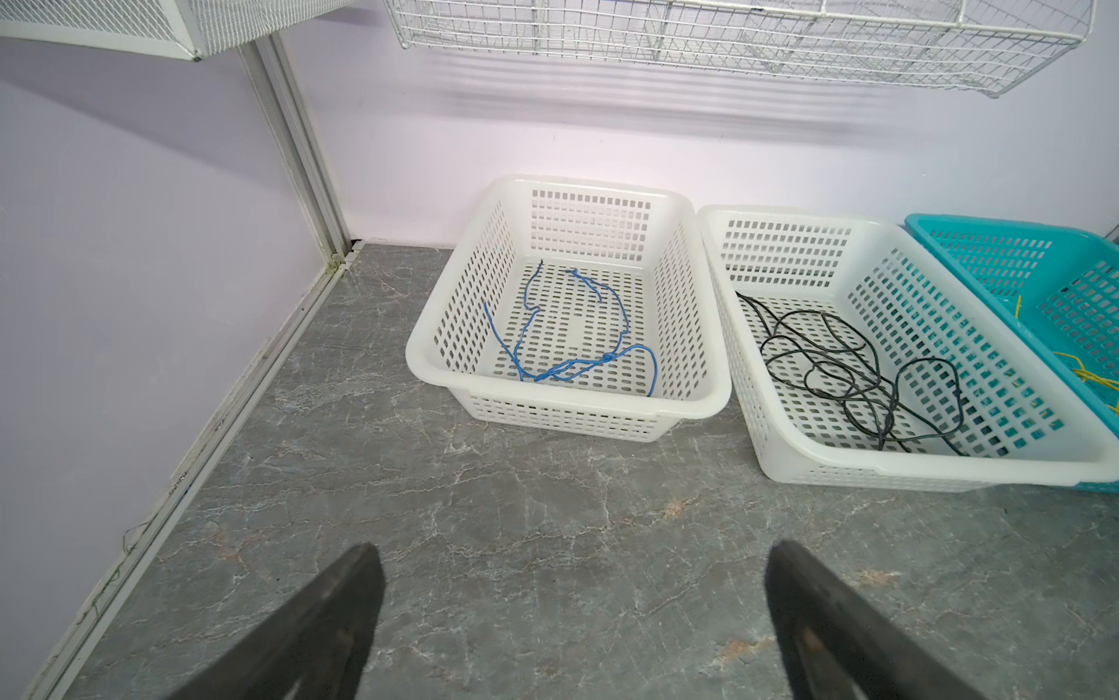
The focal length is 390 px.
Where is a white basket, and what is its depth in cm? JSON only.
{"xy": [619, 231], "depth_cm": 55.8}
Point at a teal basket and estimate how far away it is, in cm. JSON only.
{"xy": [1000, 266], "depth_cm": 55.3}
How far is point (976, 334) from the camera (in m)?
0.387
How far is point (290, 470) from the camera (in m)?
0.356
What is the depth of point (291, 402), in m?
0.403
